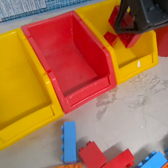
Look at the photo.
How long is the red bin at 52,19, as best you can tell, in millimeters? approx. 182 millimeters
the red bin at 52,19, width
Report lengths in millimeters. approx. 119 millimeters
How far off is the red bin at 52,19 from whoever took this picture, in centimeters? approx. 33.0 centimeters
